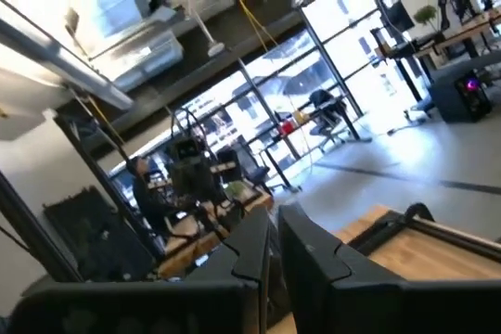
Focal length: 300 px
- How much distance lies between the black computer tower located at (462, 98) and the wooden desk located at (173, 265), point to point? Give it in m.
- 3.11 metres
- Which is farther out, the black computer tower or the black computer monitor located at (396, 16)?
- the black computer monitor
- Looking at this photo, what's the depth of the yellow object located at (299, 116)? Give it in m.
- 4.50 metres
